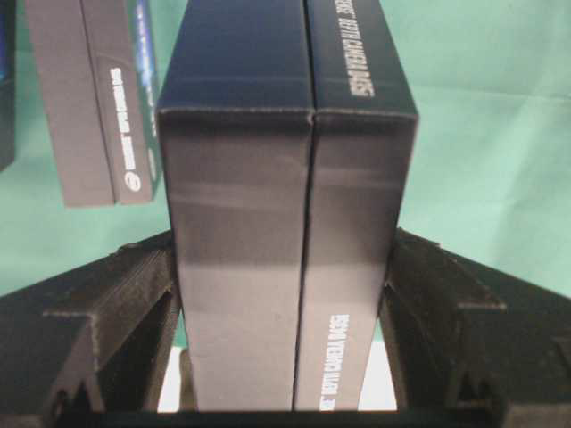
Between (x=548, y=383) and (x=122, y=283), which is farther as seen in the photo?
(x=122, y=283)

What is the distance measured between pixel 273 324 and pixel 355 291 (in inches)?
0.90

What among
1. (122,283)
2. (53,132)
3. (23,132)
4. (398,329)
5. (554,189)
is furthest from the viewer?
(554,189)

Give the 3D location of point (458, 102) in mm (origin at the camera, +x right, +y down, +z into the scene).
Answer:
(134, -91, 441)

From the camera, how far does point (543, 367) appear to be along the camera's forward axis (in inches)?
3.11

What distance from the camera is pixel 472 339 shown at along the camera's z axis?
0.302 ft

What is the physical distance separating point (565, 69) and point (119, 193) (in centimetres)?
33.6

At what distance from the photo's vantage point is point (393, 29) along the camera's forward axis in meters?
0.419

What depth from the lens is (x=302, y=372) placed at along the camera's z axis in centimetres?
15.8

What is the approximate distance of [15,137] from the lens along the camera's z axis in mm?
432

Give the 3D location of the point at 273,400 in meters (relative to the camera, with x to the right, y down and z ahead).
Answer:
(-0.002, 0.050, 0.163)

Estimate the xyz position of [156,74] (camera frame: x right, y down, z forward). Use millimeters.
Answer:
(-89, -104, 410)

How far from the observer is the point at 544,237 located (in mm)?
488

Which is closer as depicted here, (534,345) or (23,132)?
(534,345)

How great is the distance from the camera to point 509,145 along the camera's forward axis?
456 millimetres

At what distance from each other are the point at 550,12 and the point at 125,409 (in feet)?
1.385

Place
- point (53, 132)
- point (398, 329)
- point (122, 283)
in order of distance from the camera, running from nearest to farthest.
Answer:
point (122, 283)
point (398, 329)
point (53, 132)

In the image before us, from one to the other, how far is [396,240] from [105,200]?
260mm

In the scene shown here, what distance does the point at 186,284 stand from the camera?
137 millimetres

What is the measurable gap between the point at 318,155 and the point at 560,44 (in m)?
0.390

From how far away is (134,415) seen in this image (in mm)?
74

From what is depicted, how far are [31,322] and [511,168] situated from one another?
1.440 ft

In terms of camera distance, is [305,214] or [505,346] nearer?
[505,346]
